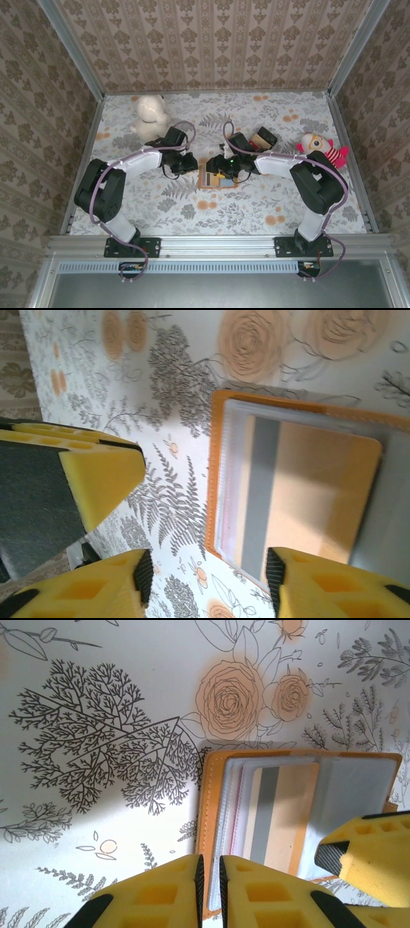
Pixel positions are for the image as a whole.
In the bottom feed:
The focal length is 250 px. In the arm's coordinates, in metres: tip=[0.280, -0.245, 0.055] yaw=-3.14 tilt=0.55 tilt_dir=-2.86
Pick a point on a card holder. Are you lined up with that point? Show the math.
Card holder: at (211, 813)
Going straight down, the gripper lands at: (170, 821)
Offset right in the image ≈ 0.019 m
Offset up in the image ≈ 0.003 m
Image right, in the arm's axes = (cos(yaw), sin(yaw)) = (cos(-3.14), sin(-3.14)) = (-1.000, -0.002)
Image up, in the arm's axes = (-sin(yaw), cos(yaw)) = (0.002, -1.000)
Move = offset right × image right + offset up × image up = 0.019 × (-1.000, -0.002) + 0.003 × (0.002, -1.000) = (-0.019, -0.003) m
Target = tip + move = (0.280, -0.245) + (-0.019, -0.003) = (0.261, -0.248) m
Length of the move = √((-0.019)² + (-0.003)²) = 0.019 m
Lined up (within 0.02 m)? 0.019 < 0.02, so yes
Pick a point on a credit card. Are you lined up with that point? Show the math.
Credit card: at (285, 813)
Going straight down, the gripper lands at: (170, 821)
Offset right in the image ≈ 0.070 m
Offset up in the image ≈ -0.009 m (as if seen from straight overhead; perspective puts the point's pixel above the landing spot)
Image right, in the arm's axes = (cos(yaw), sin(yaw)) = (cos(-3.14), sin(-3.14)) = (-1.000, -0.002)
Image up, in the arm's axes = (-sin(yaw), cos(yaw)) = (0.002, -1.000)
Move = offset right × image right + offset up × image up = 0.070 × (-1.000, -0.002) + (-0.009) × (0.002, -1.000) = (-0.070, 0.009) m
Target = tip + move = (0.280, -0.245) + (-0.070, 0.009) = (0.210, -0.236) m
Length of the move = √((-0.070)² + 0.009²) = 0.071 m
Lined up (within 0.02 m)? 0.071 ≥ 0.02, so no
